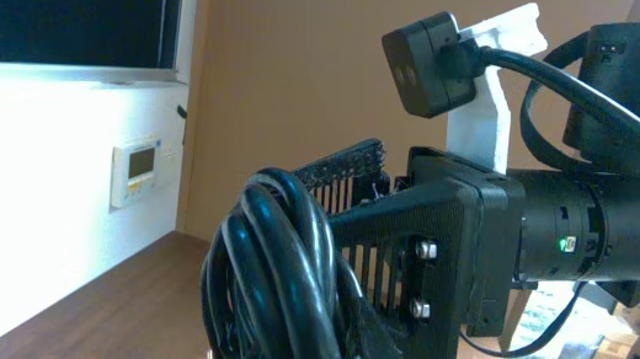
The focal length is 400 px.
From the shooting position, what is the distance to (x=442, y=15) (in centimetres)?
16.3

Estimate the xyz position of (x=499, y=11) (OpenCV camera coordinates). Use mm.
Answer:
(342, -320, 742)

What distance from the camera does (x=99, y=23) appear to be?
714 millimetres

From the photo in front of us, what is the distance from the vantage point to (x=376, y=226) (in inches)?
5.22

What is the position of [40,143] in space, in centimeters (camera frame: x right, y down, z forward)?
(-40.8, -5.3, 59.4)

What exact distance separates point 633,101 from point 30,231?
0.737m

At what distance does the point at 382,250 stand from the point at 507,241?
46mm

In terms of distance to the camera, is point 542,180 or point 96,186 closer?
point 542,180

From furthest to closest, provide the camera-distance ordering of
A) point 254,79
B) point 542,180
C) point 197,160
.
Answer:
point 197,160 > point 254,79 > point 542,180

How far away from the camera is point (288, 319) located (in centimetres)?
6.4

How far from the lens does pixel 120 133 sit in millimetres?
756

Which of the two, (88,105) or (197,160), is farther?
(197,160)

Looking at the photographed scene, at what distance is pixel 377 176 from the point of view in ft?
0.793

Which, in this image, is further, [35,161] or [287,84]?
[287,84]

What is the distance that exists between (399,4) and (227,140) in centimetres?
49.4

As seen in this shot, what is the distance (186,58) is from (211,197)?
33.8 centimetres

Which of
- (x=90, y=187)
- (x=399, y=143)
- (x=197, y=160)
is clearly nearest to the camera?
(x=90, y=187)

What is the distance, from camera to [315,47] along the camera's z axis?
2.813 ft

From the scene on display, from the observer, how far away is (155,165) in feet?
2.860

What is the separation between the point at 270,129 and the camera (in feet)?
3.054

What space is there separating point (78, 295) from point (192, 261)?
0.238 m

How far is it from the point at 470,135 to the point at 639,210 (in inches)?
3.48

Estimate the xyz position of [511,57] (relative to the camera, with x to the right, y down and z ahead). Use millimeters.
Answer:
(70, -45, 142)
